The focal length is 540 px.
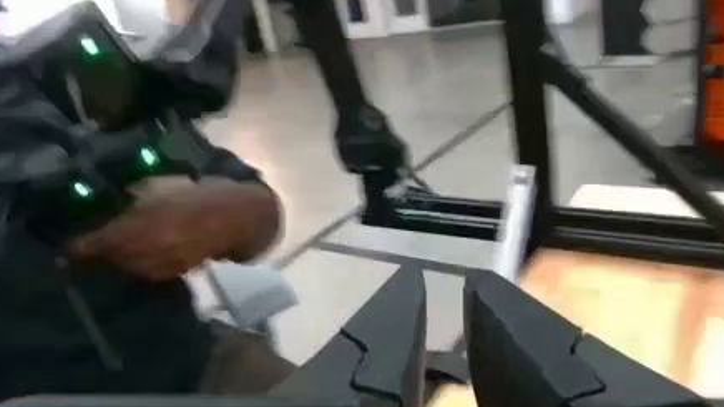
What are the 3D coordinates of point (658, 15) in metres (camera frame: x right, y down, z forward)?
(1.291, -0.817, 2.254)

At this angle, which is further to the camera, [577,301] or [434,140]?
[434,140]

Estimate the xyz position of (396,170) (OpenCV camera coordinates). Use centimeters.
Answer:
(4.9, -4.7, 76.5)

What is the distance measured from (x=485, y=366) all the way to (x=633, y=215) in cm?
61.6

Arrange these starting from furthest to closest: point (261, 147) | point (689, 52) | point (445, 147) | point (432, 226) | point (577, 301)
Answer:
point (261, 147)
point (445, 147)
point (689, 52)
point (432, 226)
point (577, 301)

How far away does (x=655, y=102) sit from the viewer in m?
2.48

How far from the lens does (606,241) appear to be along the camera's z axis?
23.18 inches

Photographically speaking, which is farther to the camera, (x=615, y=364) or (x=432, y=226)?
(x=432, y=226)

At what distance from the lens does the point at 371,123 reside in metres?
0.73

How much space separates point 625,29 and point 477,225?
3.34m

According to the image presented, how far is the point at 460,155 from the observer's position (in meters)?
3.09

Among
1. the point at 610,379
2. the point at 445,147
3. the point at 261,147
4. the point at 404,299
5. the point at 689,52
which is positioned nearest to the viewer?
the point at 610,379

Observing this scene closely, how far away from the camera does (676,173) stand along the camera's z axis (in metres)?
0.51

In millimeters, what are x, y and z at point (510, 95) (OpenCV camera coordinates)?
(159, -115, 564)

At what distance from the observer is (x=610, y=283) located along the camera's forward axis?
54.2cm

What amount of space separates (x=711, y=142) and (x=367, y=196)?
206.5 centimetres

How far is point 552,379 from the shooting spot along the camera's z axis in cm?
6.2

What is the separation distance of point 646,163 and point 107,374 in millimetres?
598

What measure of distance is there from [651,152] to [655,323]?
16.6 centimetres

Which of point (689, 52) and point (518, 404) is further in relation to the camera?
point (689, 52)

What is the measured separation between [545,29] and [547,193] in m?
0.18

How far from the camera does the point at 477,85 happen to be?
3.94 meters

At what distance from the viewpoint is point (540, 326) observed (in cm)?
7.6
